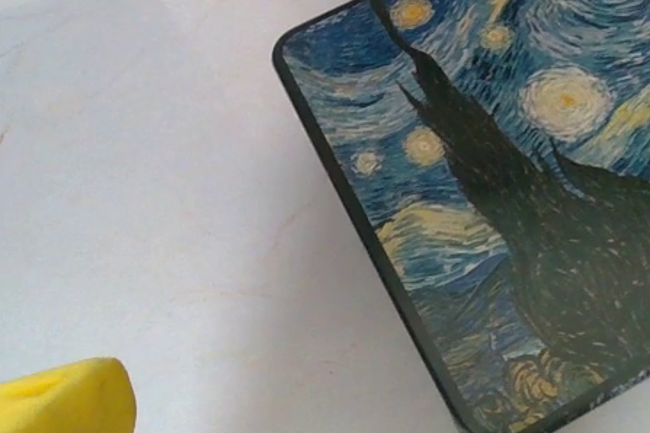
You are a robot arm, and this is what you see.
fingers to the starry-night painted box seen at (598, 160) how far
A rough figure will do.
0.13 metres in a straight line.
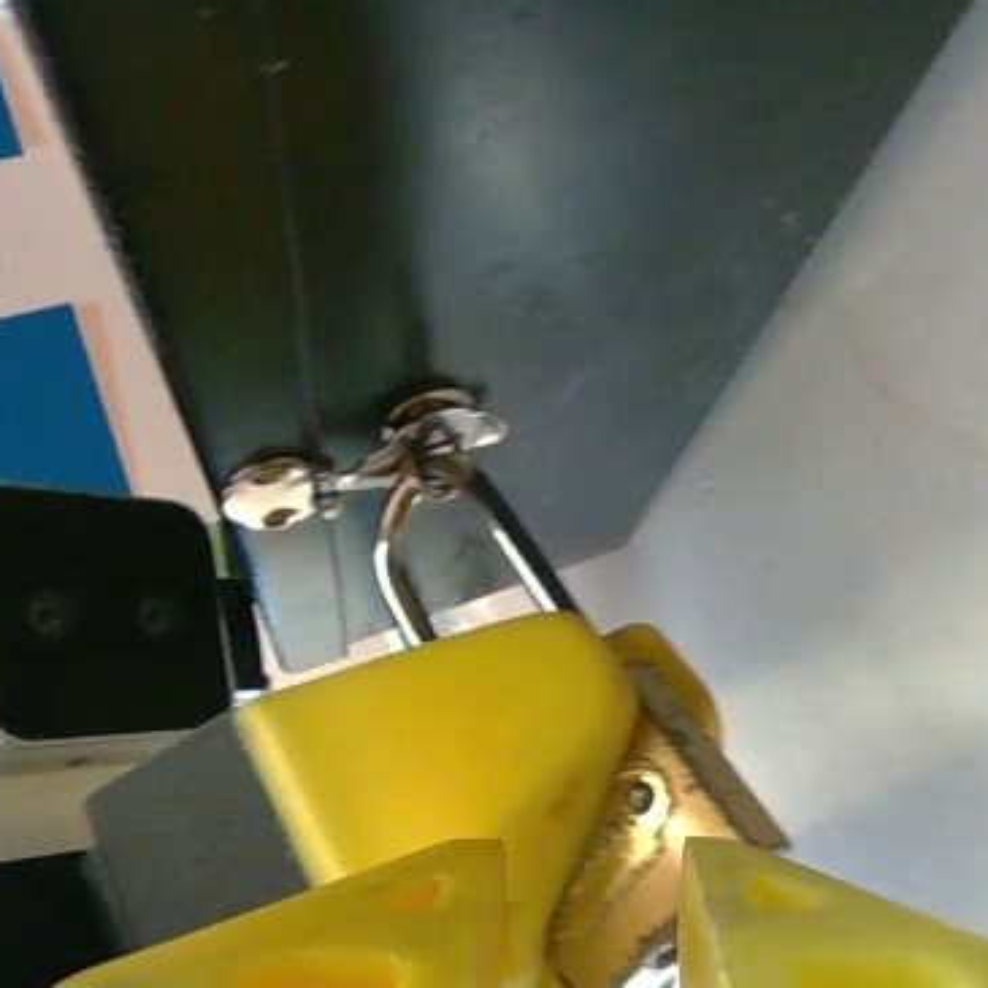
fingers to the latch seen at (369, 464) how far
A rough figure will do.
0.07 metres in a straight line.
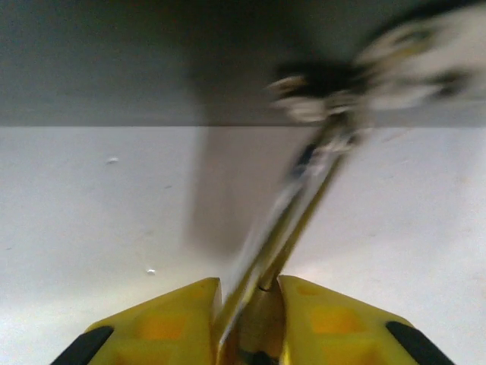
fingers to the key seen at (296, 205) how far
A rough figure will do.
0.03 metres in a straight line.
